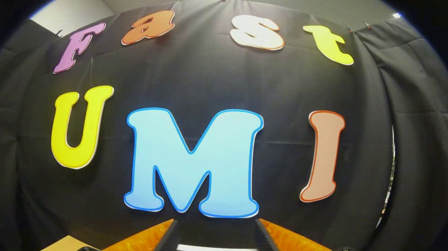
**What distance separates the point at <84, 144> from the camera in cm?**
Roughly 36.3 centimeters.

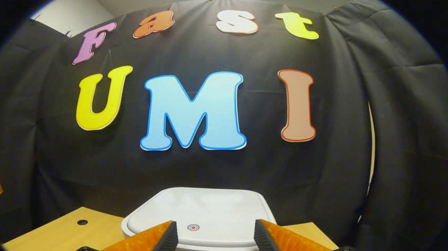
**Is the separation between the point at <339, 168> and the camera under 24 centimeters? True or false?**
False.

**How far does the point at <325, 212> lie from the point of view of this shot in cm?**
Roughly 51.4 centimeters.

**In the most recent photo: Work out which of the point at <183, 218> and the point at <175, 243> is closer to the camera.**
The point at <175, 243>.

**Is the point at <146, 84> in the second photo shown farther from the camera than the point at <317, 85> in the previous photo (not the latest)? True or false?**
True.

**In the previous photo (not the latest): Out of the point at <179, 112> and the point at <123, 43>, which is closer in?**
The point at <179, 112>.

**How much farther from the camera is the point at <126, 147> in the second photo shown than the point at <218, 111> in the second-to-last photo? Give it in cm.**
12.4 centimeters.

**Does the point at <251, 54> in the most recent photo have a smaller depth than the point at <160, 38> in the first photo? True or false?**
False.

